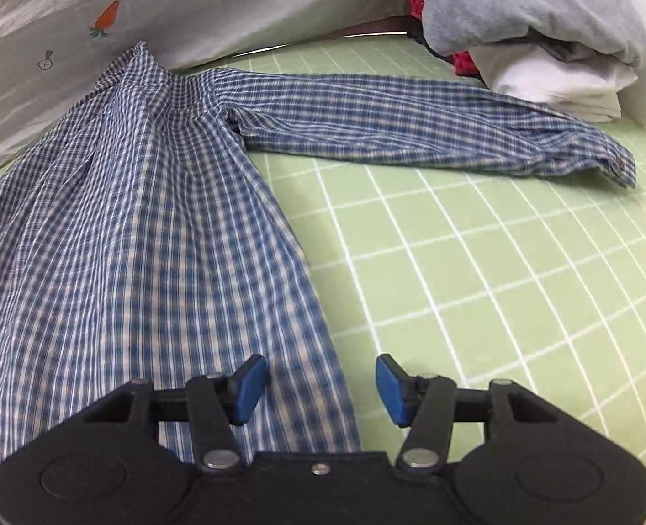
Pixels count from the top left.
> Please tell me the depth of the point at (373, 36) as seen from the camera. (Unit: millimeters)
483 mm
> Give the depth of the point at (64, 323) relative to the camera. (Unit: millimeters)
184 mm
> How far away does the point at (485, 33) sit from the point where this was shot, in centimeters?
25.0 cm
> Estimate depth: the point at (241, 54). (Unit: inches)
18.1 in
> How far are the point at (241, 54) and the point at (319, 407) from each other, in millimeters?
529 mm
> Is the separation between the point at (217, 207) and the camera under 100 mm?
No
